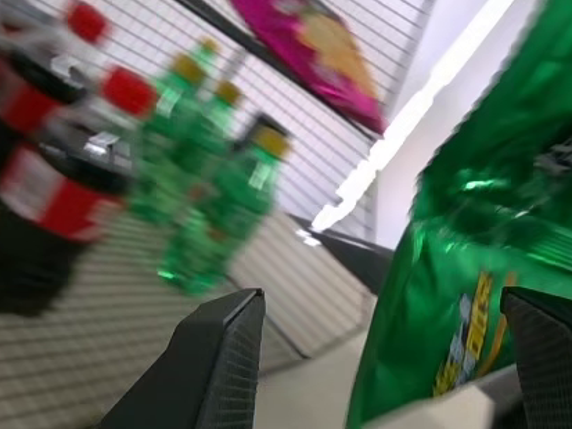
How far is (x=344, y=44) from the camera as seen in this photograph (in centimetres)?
45.3

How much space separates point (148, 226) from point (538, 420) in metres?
0.495

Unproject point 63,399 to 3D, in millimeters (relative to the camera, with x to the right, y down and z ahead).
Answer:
(-121, 101, 297)

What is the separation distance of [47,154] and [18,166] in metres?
0.019

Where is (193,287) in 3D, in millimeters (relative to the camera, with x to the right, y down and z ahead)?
(-81, 65, 484)

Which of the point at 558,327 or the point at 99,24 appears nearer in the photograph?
the point at 558,327

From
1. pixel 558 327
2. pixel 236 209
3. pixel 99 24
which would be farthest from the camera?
pixel 236 209

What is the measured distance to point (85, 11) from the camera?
14.84 inches

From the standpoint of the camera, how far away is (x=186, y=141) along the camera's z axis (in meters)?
0.524

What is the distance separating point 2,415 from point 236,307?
0.236m

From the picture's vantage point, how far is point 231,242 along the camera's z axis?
1.553 ft

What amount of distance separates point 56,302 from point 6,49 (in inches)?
6.52

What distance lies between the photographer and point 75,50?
385 millimetres

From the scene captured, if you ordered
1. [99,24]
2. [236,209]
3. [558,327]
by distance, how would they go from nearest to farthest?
[558,327] → [99,24] → [236,209]

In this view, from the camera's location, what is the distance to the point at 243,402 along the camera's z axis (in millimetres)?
82

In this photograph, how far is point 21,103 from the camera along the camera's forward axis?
0.377 m

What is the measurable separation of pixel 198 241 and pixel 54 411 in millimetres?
202

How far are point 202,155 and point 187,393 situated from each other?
481 millimetres

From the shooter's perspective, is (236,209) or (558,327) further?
(236,209)

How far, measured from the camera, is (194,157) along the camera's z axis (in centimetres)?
53.3

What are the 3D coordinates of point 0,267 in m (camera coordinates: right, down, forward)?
(-0.158, 0.030, 0.313)

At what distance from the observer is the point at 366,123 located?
1.508ft
